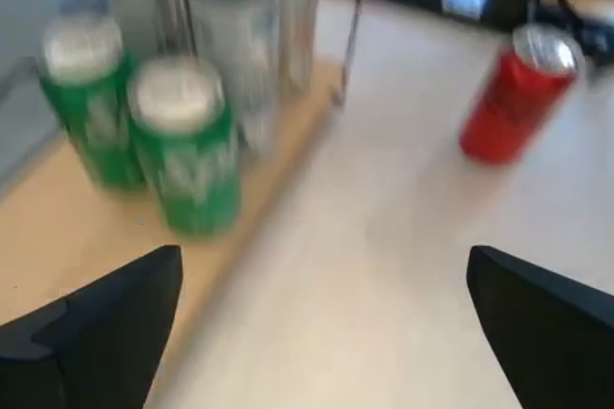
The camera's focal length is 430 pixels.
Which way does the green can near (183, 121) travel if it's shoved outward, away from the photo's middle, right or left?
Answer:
left
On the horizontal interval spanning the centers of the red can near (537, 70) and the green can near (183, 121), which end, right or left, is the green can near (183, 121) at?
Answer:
left
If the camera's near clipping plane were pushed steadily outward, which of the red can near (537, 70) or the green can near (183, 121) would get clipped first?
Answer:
the green can
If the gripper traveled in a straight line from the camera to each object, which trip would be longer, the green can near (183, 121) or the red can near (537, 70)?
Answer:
the red can
